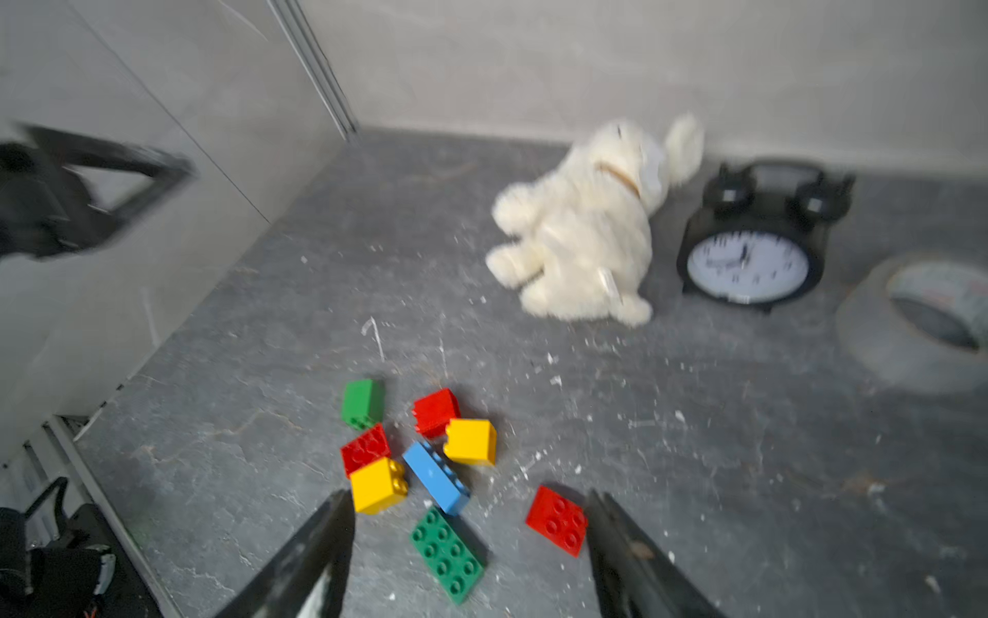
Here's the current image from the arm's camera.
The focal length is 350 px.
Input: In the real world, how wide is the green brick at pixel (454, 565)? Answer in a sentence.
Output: My estimate is 1.3 inches.
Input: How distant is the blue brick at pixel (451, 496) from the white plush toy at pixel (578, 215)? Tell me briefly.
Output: Close to 9.9 inches.
